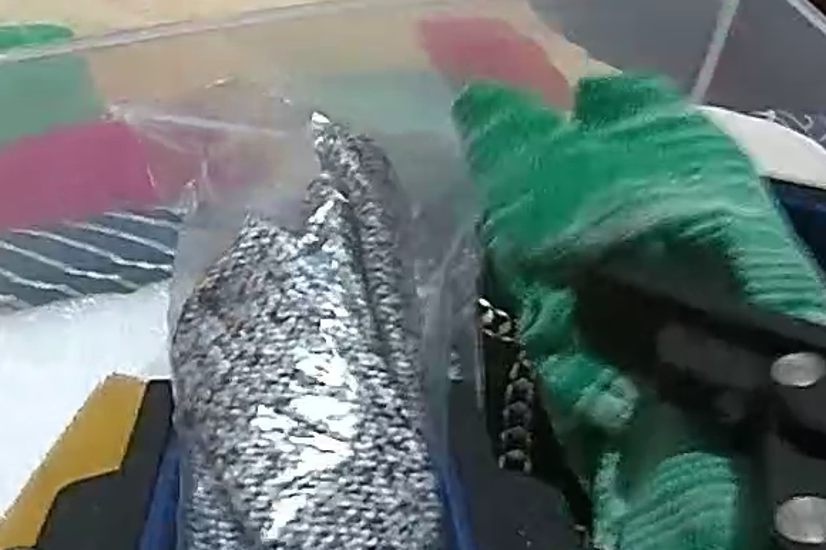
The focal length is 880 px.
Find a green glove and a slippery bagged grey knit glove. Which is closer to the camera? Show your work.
Green glove: pixel (644, 181), depth ≈ 14.1 cm
Slippery bagged grey knit glove: pixel (302, 423), depth ≈ 9.5 cm
Depths: 9.5 < 14.1
Answer: slippery bagged grey knit glove
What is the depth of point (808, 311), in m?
0.117
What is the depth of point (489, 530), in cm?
8.4
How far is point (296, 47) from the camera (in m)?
0.204
